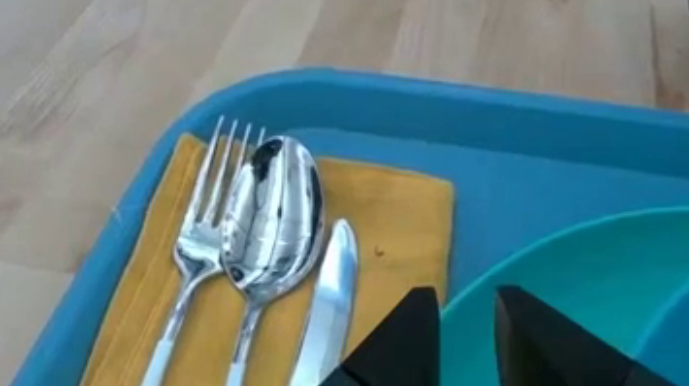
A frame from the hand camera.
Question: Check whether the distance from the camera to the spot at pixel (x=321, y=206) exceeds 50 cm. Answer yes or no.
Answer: no

